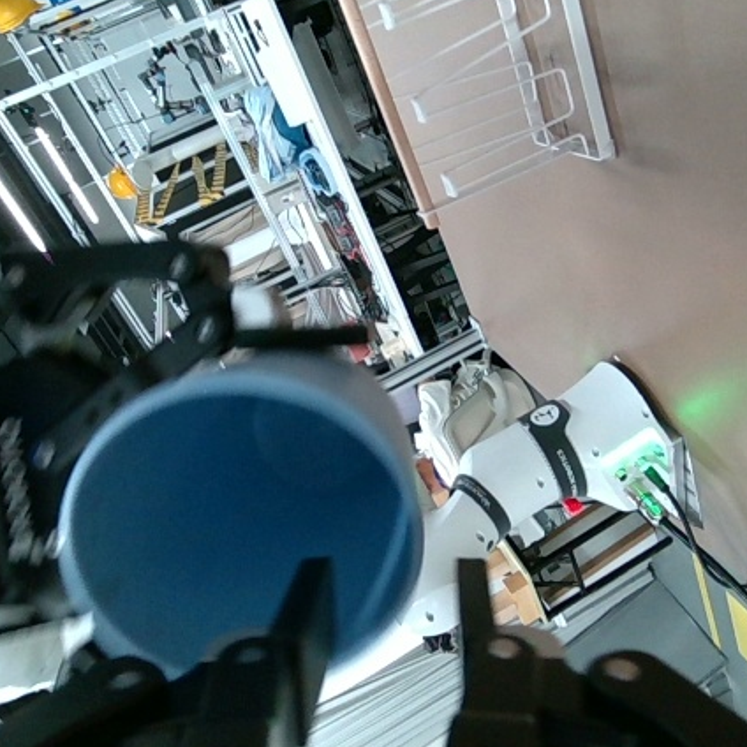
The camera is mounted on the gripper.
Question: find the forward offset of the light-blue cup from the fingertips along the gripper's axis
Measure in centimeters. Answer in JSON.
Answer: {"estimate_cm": 5.9}

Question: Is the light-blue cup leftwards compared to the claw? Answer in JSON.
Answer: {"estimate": true}

